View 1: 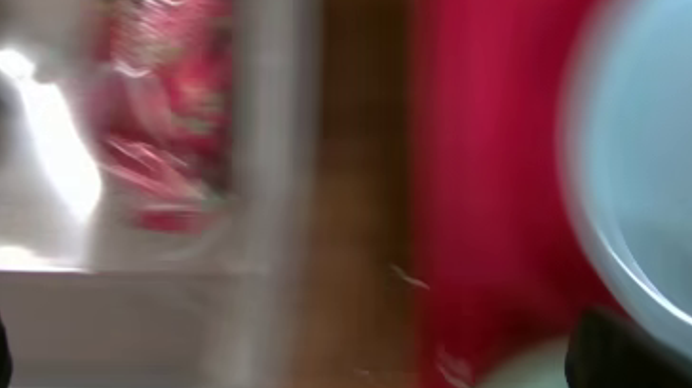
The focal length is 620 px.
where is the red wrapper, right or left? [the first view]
left

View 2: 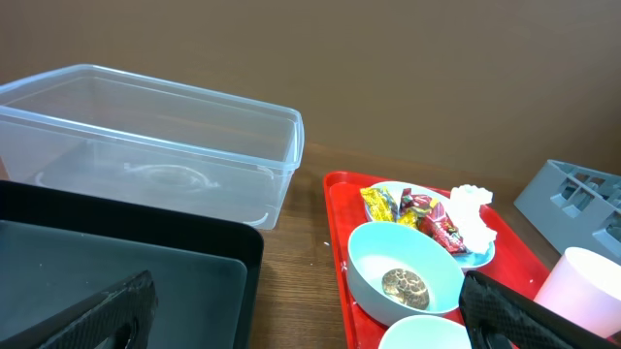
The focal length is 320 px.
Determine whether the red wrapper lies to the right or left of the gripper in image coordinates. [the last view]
right

